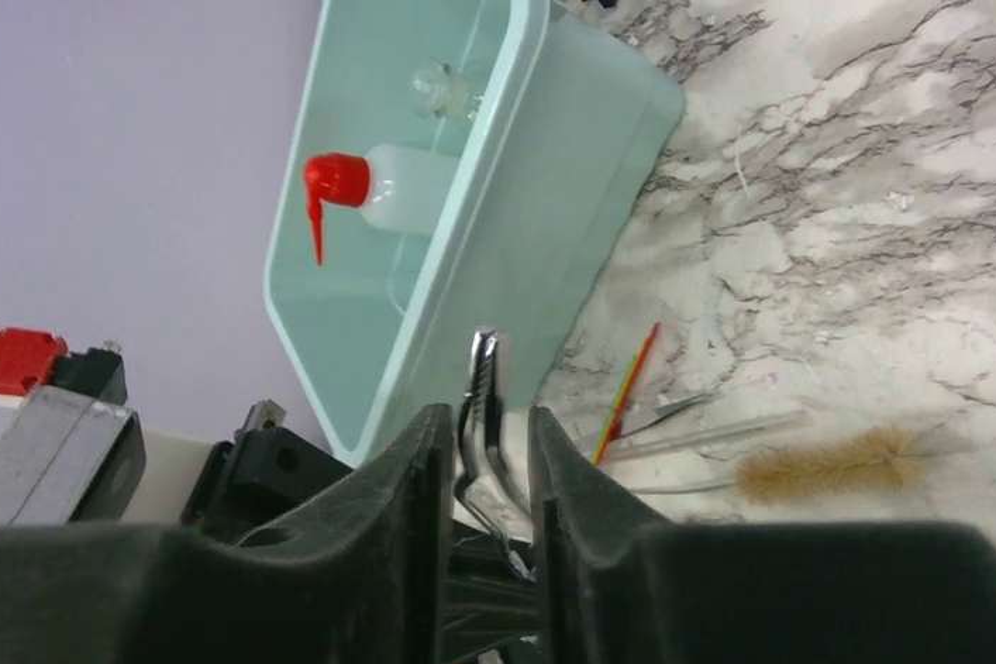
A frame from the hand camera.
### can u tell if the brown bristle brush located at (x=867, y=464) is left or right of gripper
Right

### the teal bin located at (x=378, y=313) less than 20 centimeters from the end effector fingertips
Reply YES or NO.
NO

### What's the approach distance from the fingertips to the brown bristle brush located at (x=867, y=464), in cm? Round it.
Around 5 centimeters

